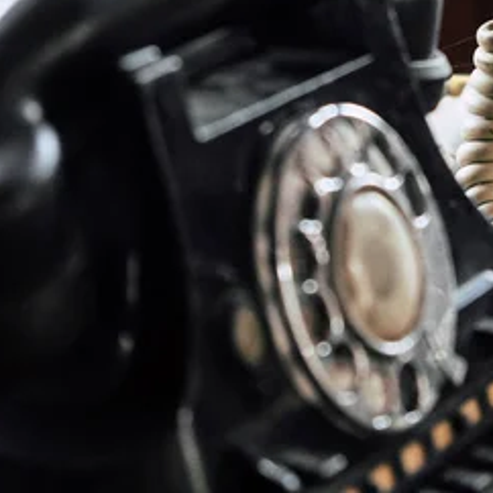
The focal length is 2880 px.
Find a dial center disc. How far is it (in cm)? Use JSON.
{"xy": [377, 267], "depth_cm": 69.1}
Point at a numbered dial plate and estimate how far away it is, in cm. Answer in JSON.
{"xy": [355, 271], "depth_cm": 68.6}
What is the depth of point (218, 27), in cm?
68.8
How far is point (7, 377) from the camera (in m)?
0.651
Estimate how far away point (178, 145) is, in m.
0.658
